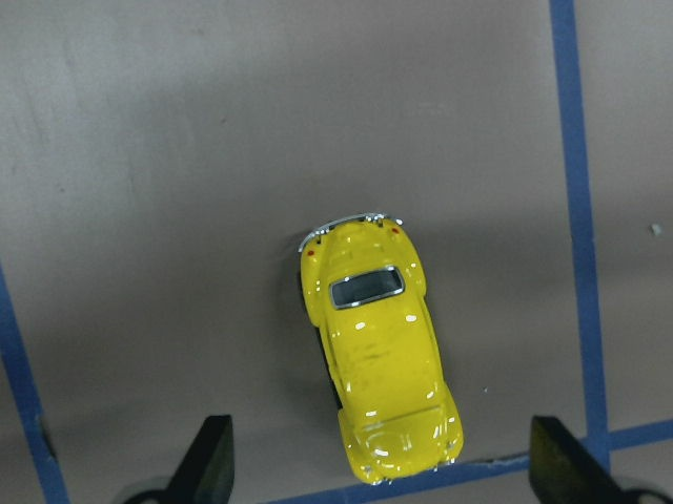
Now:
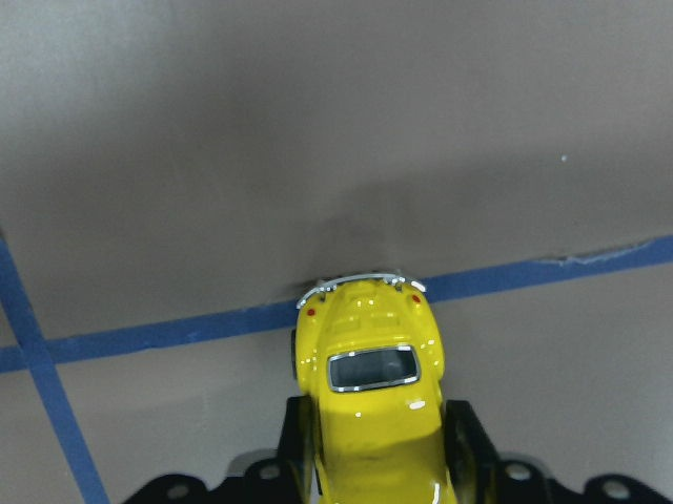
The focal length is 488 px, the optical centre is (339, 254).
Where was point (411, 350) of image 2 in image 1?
moved
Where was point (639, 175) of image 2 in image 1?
[540, 401]
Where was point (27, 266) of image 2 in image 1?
[73, 478]
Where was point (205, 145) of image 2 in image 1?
[221, 387]
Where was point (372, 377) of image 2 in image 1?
moved
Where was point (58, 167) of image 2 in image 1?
[106, 405]
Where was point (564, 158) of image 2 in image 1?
[485, 391]
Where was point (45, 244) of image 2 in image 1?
[90, 461]
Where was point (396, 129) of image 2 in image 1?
hidden
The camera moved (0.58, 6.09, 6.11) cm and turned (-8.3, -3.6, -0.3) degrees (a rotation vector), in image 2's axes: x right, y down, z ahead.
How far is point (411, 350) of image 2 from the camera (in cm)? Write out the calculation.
Match in image 1: it moved, so can't triangulate
Estimated depth ≈ 13.7 cm
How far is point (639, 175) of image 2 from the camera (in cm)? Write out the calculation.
Match in image 1: (540, 401)
Lens distortion: small
Corrected for the turn = (540, 401) rotated by (8.3, 3.6, 0.3) degrees = (569, 331)
Parallax in y = 331 − 175 = 156 px
Pixels from centre = 331 − 254 = 77 px
Depth = (focal length × move down − pixels from centre × move ahead) ÷ parallax = (488 × 6.09 − 77 × 6.11) ÷ 156 = (2971.92 − 470.47) ÷ 156 = 2501.45 ÷ 156 = 16.0 cm
